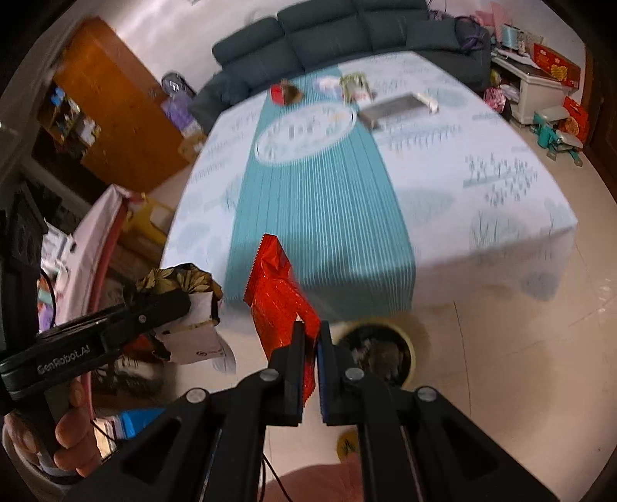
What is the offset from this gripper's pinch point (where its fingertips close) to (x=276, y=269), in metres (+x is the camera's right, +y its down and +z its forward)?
(-0.023, -0.034, 0.023)

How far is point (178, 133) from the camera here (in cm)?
169.8

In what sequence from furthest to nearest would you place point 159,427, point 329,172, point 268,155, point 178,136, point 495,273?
point 178,136 → point 268,155 → point 329,172 → point 495,273 → point 159,427

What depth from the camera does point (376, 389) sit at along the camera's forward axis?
2.74 inches

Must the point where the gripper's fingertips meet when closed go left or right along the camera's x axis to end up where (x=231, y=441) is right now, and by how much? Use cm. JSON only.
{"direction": "left", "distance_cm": 2.2}

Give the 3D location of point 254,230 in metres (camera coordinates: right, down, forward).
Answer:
(-0.073, -0.048, 0.309)

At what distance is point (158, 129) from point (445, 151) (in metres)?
2.381

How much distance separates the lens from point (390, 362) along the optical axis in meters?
0.680

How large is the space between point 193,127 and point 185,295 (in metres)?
2.141

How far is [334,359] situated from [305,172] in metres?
0.288

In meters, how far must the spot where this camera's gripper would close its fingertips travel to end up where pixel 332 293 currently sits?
0.126

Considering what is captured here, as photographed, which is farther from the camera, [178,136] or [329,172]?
[178,136]

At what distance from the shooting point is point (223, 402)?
6.8cm

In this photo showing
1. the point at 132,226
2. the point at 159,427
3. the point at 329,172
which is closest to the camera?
the point at 159,427

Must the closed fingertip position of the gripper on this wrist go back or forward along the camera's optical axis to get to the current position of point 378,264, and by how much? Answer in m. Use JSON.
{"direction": "forward", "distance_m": 0.095}

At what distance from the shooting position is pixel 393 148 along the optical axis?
0.280 meters

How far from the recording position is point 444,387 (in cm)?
62.6

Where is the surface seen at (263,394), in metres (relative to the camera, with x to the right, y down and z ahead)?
(-0.016, 0.043, 0.070)

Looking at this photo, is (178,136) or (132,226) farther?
(178,136)

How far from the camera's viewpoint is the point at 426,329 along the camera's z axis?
2.407 feet

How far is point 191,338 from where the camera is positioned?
0.487 ft

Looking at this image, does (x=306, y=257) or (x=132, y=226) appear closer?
(x=306, y=257)

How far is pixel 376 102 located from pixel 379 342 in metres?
0.669

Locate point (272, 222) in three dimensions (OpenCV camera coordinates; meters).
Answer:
(-0.048, -0.057, 0.302)

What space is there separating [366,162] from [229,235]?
0.712 ft

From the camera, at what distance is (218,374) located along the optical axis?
97.0 cm

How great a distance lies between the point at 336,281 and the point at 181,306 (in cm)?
14.8
